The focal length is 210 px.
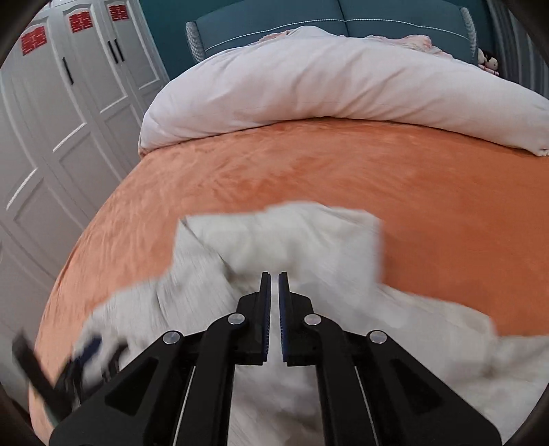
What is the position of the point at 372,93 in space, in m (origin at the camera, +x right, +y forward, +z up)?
(0.204, 0.339, 0.268)

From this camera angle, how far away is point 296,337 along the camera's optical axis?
7.2 centimetres

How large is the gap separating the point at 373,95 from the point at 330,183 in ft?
0.814

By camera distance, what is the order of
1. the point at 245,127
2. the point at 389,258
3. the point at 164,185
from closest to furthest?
1. the point at 389,258
2. the point at 164,185
3. the point at 245,127

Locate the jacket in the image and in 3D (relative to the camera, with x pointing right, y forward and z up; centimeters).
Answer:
(281, 240), at (0.6, 18.2, -1.6)

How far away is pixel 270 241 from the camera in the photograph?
18.5 centimetres

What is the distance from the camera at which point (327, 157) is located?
0.339 metres

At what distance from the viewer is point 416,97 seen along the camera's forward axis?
0.981 feet

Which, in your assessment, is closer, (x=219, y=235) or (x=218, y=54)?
(x=219, y=235)

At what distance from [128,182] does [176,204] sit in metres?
0.329

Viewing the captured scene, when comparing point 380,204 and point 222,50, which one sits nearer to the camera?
point 380,204

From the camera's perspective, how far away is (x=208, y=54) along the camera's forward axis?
99.5 centimetres

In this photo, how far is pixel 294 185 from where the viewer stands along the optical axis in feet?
1.012

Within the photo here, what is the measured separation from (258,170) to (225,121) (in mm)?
245

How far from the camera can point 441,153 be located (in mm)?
276

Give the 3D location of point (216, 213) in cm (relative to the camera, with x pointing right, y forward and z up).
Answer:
(-8.8, 31.1, 1.4)

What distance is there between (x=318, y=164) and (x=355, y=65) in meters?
0.248

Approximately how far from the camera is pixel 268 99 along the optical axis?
0.429m
